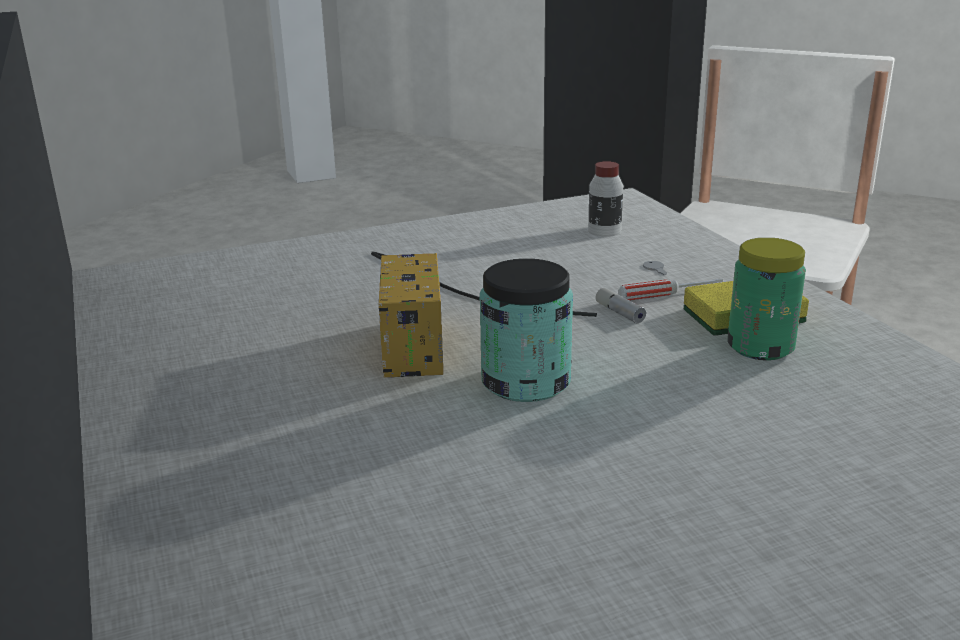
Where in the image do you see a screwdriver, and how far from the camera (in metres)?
[656, 288], 1.083 metres

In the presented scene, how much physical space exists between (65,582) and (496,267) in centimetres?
46.9

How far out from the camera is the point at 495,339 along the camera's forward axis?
863 mm

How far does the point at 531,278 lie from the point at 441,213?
3032 mm

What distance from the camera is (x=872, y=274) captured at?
10.539 ft

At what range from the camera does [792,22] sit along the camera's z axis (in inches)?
154.85

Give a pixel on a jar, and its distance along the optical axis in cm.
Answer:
(766,298), 91.6 cm

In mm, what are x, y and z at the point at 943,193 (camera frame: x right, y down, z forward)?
(1880, -513, 3907)

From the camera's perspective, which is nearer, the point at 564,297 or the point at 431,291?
the point at 564,297

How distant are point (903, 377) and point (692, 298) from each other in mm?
225

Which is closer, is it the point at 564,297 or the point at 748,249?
the point at 564,297

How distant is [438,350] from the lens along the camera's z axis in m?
0.922

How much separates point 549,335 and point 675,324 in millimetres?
228

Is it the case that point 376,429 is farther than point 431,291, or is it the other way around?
point 431,291

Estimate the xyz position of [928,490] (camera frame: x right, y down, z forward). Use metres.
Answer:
(0.349, 0.133, 0.749)

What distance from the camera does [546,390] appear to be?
87.6 cm

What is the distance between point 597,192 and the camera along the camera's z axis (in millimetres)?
1252

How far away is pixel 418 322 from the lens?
35.76 inches

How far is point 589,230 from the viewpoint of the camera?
128.6 centimetres
